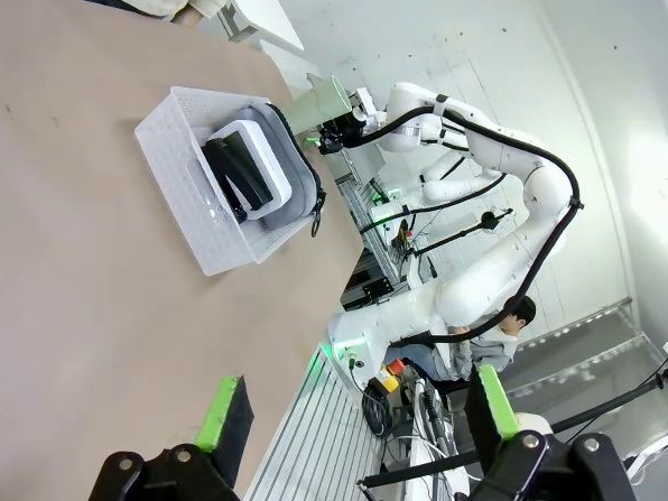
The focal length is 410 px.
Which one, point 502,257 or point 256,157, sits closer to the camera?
point 256,157

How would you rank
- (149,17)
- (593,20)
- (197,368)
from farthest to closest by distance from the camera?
(593,20)
(149,17)
(197,368)

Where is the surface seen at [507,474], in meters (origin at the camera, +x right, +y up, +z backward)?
(0.039, -0.050, -0.075)

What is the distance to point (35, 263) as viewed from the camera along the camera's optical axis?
0.251 meters

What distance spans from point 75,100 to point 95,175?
0.089 m

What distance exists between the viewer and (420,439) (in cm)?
101.1

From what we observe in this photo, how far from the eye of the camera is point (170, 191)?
42.3 centimetres

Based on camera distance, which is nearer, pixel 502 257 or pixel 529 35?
pixel 502 257

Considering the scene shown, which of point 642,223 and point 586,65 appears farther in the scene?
point 642,223

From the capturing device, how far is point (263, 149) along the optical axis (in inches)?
21.50

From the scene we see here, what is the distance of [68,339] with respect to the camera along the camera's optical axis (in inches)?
10.14

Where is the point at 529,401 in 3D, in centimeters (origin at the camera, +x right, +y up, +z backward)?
(163.6, -125.4, -296.2)

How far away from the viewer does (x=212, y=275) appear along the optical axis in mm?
446

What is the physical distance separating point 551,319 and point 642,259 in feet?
3.433

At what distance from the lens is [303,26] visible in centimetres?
273.1

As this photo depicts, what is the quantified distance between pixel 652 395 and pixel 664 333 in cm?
53.7

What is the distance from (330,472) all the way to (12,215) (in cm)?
73.8

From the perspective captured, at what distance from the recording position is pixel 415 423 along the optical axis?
1065mm

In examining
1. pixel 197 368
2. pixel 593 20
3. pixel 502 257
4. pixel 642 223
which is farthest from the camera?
pixel 642 223

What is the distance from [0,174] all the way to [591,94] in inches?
125.66

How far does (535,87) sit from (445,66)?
2.299 feet

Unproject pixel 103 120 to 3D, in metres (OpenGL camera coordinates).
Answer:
(-0.246, 0.140, -0.372)

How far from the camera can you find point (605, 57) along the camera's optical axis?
192.5 cm
